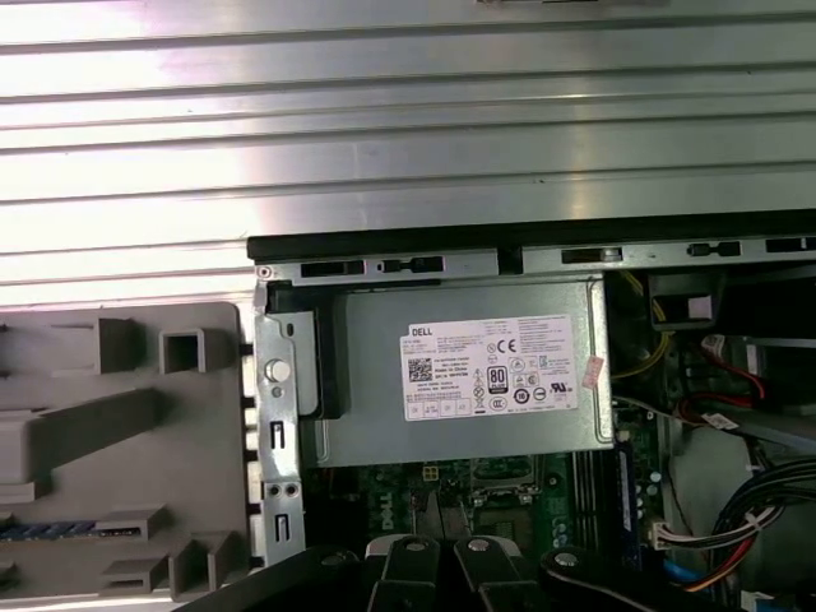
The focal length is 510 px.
<question>Which way across the photo must the power supply near (466, 381) be dragged so that it reaches the holder block near (115, 434)? Answer right or left.</question>
<answer>left</answer>
<question>is a 46 mm opening between the fingers wide enough for the power supply near (466, 381)? (Y/N)</question>
<answer>N</answer>
